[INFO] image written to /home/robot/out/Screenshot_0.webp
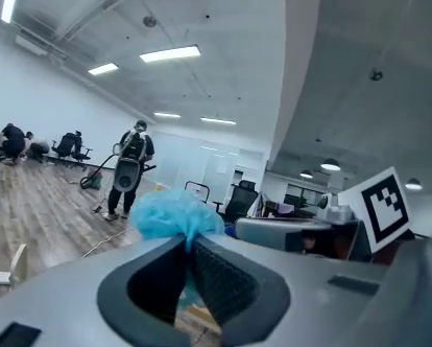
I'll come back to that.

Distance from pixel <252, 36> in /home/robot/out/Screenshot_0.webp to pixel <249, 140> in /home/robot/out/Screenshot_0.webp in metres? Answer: 3.69 metres
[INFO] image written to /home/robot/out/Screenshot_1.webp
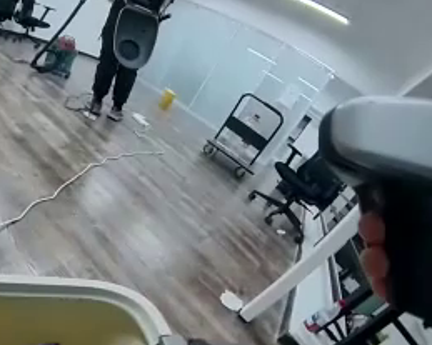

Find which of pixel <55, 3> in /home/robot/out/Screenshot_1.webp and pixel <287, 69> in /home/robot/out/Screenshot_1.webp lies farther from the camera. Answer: pixel <287, 69> in /home/robot/out/Screenshot_1.webp
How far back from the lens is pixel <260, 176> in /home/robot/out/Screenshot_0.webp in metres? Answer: 5.50 metres
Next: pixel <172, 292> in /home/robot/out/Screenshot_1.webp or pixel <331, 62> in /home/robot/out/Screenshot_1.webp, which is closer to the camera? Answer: pixel <172, 292> in /home/robot/out/Screenshot_1.webp
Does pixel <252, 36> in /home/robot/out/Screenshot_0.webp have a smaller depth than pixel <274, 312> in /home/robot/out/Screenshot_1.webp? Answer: no
